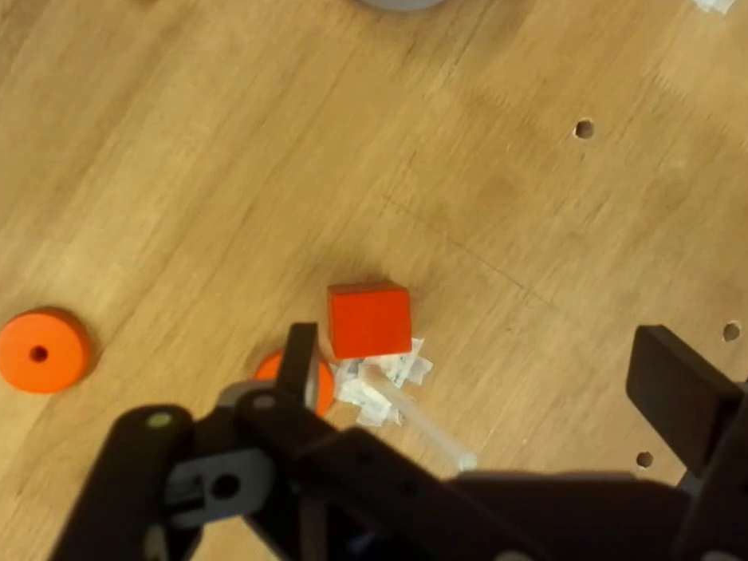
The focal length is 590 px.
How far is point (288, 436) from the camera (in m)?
0.104
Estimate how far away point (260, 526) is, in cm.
11.3
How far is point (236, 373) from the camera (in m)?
0.273
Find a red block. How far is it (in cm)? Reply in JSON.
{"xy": [367, 306], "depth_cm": 24.2}
